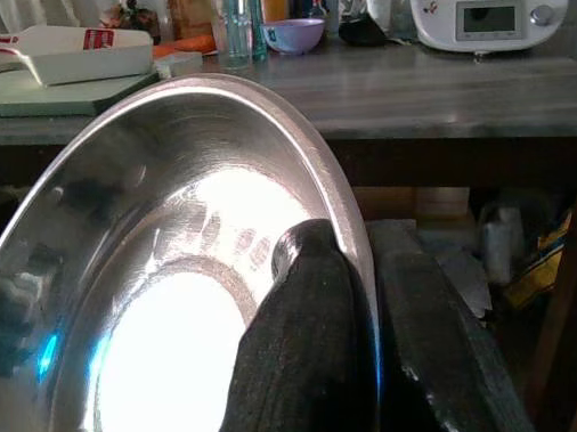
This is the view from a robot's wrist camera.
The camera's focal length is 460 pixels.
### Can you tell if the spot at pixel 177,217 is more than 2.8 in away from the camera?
Yes.

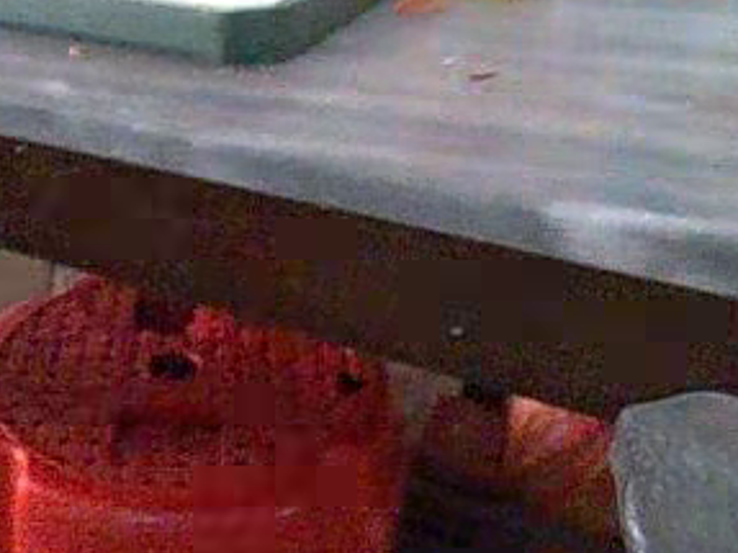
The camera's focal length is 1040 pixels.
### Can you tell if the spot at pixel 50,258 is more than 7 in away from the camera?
Yes.

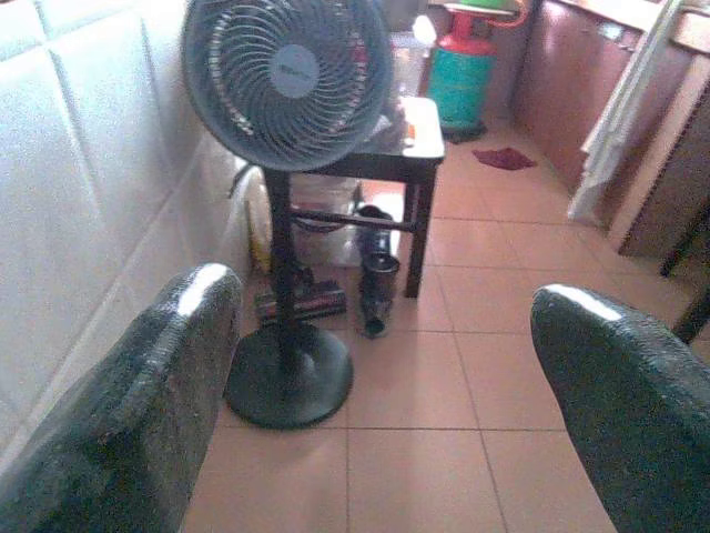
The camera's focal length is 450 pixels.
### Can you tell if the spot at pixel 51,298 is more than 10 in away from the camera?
Yes.

